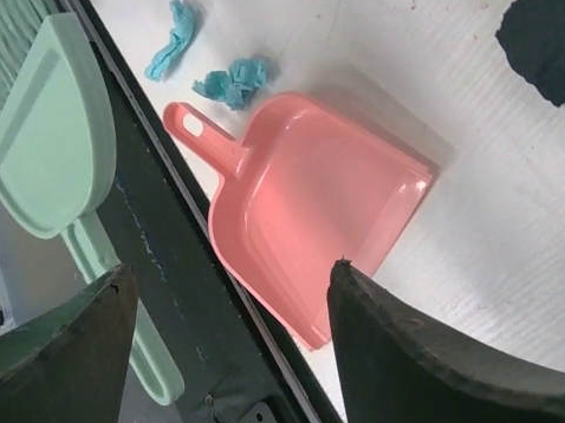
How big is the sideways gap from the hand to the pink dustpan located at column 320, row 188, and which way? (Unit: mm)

right by 59 mm

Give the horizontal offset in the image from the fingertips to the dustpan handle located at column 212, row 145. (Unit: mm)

left by 17 mm

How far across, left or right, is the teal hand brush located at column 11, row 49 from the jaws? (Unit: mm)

left by 79 mm

